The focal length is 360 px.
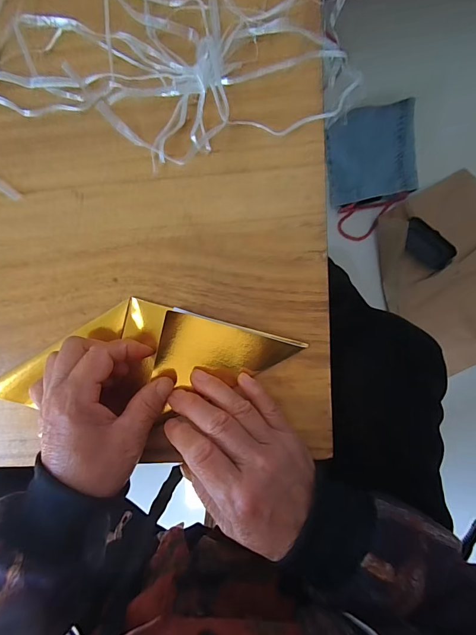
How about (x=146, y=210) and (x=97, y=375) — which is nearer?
(x=97, y=375)

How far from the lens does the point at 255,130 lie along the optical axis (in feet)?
0.855

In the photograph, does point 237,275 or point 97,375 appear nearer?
point 97,375

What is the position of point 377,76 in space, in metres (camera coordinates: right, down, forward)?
(0.273, -0.470, 0.728)

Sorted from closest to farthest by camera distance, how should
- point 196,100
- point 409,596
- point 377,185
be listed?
1. point 409,596
2. point 196,100
3. point 377,185

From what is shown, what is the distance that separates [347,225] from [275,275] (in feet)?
1.629

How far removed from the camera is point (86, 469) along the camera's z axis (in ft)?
0.707

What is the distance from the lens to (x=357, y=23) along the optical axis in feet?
2.291

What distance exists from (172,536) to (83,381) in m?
0.221

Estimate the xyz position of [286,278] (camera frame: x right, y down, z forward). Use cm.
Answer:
(3.7, -2.8, 26.6)

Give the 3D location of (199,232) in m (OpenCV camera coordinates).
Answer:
(-0.028, -0.063, 0.270)

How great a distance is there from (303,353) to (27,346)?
220 mm

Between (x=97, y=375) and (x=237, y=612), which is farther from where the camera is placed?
(x=237, y=612)

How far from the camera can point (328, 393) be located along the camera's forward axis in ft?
0.871

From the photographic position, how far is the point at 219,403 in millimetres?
249

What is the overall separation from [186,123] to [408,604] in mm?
348

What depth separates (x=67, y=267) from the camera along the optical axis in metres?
0.281

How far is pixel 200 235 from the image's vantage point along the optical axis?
27.0 cm

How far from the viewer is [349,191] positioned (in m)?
0.682

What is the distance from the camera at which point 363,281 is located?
0.702m

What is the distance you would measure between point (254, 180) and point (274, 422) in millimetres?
175

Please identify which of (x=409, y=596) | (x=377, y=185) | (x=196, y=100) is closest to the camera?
(x=409, y=596)

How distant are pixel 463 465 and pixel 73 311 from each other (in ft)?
3.202
